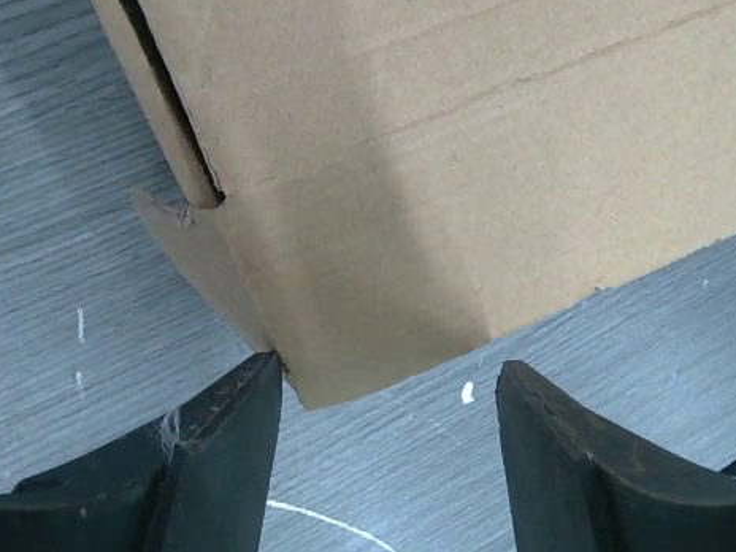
Any box in view? Reply YES or NO.
YES
